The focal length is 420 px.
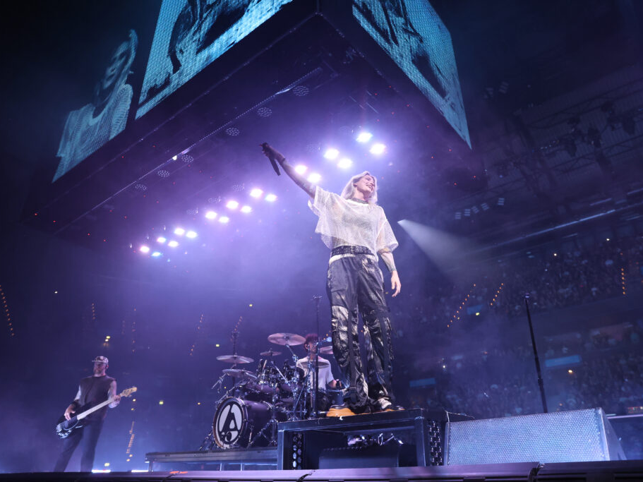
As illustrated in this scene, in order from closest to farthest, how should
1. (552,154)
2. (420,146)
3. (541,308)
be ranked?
(420,146)
(552,154)
(541,308)

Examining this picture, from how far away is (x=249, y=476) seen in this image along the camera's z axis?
1.59m

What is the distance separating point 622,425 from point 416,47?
635 centimetres

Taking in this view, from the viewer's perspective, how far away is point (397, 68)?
179 inches

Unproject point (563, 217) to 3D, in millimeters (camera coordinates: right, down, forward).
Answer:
(7910, -782, 13562)

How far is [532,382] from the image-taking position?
40.2 feet

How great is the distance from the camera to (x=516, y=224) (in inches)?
566

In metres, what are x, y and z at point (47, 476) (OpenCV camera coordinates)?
(-1.31, 1.13, 2.07)

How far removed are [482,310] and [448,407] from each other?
11.3ft

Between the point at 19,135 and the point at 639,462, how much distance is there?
393 inches

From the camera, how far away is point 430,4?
6.02 m

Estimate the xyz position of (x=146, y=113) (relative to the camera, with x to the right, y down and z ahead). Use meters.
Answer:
(-2.17, -1.58, 5.33)

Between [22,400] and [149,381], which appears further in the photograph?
[149,381]

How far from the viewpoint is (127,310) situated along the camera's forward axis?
33.7 ft

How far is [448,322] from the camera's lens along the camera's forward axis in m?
14.6

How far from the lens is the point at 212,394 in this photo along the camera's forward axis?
11851 mm

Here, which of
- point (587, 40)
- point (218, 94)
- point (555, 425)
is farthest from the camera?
point (587, 40)

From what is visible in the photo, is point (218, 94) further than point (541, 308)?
No

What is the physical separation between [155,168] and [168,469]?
220 inches

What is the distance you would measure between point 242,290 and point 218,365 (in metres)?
2.23

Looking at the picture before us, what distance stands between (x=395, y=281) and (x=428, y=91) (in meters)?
2.69

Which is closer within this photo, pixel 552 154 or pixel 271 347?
pixel 552 154

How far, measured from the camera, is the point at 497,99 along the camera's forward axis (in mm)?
9195
